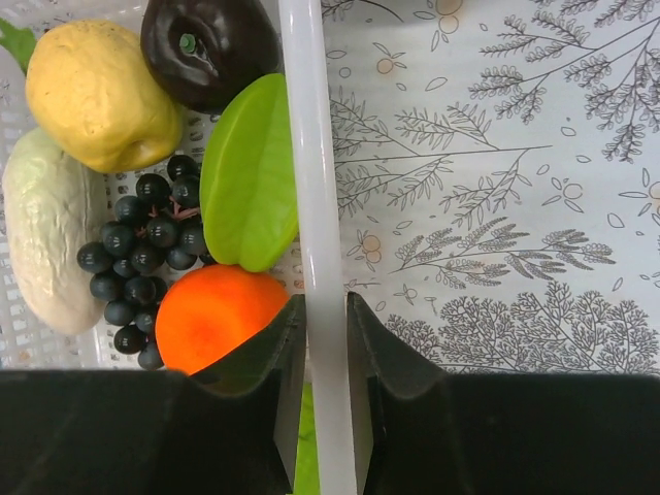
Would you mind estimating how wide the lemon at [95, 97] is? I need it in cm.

5.8 centimetres.

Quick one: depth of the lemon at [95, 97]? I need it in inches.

7.3 inches.

